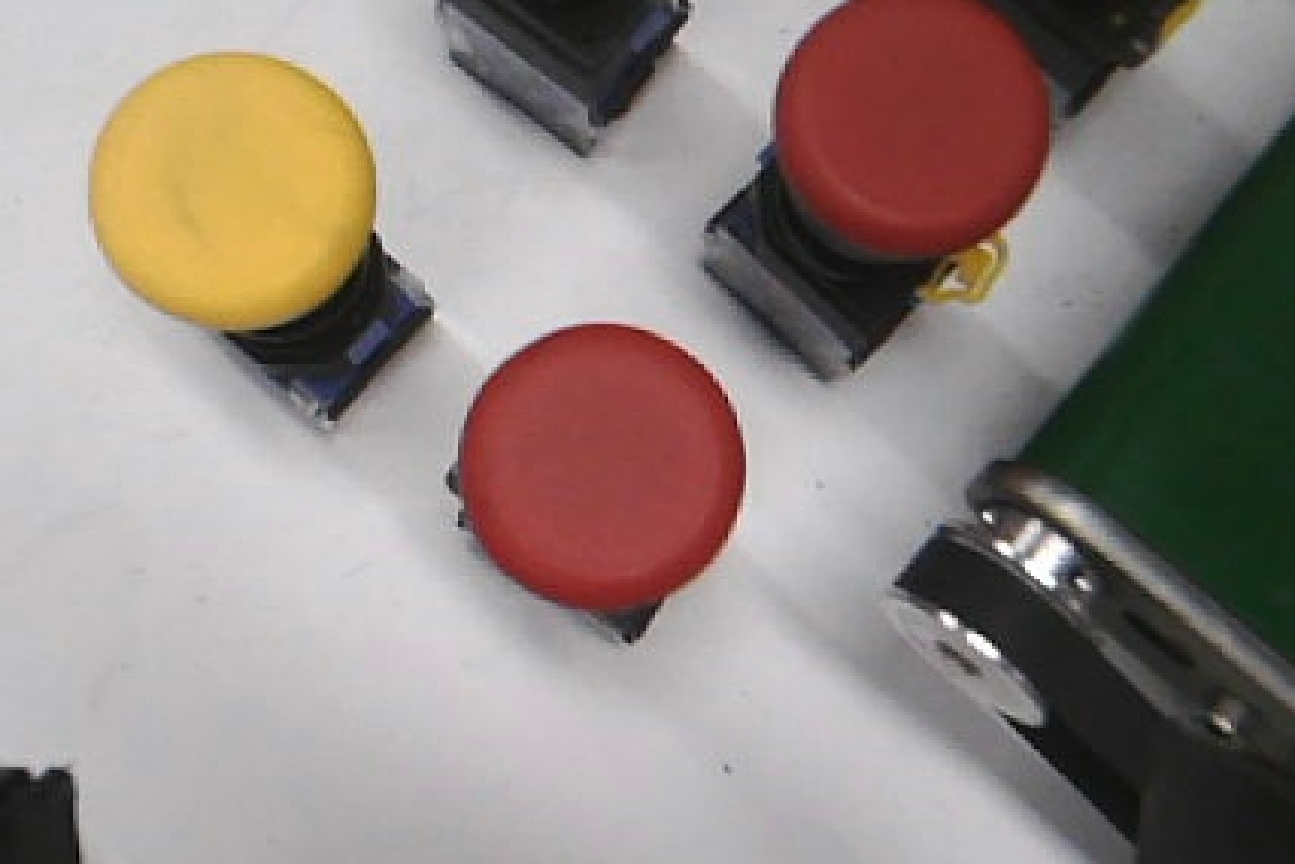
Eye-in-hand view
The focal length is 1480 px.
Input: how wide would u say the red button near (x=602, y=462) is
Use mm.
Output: 38 millimeters.
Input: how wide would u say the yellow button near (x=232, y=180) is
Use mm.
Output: 37 millimeters.
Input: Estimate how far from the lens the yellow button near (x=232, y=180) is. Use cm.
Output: 19.8 centimeters.
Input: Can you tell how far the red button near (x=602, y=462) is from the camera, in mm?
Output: 194 millimeters.
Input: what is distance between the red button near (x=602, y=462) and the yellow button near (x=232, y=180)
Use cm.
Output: 6.2 centimeters.
